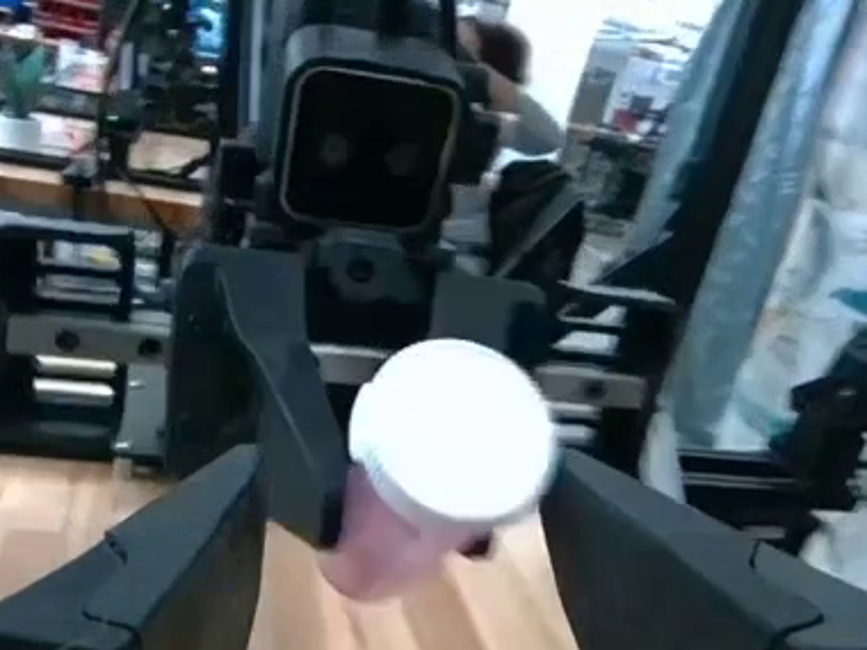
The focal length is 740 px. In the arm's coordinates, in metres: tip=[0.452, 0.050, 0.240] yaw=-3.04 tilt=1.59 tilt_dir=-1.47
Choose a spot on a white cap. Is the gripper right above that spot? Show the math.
White cap: pixel (455, 432)
Going straight down, the gripper lands at: (419, 483)
Offset right in the picture: about 0.002 m
Offset up in the picture: about -0.007 m, ignoring height (the point only appears above the landing spot because of the viewpoint)
Picture right, in the arm's axes = (cos(yaw), sin(yaw)) = (cos(-3.04), sin(-3.04)) = (-0.995, -0.101)
Picture up, in the arm's axes = (-sin(yaw), cos(yaw)) = (0.101, -0.995)
Move = offset right * picture right + offset up * picture up = 0.002 * (-0.995, -0.101) + (-0.007) * (0.101, -0.995) = (-0.003, 0.007) m
New position = tip + move = (0.452, 0.050) + (-0.003, 0.007) = (0.449, 0.057) m
Distance to move = sqrt((-0.003)^2 + 0.007^2) = 0.008 m
Lined up (within 0.02 m)? 0.008 < 0.02, so yes
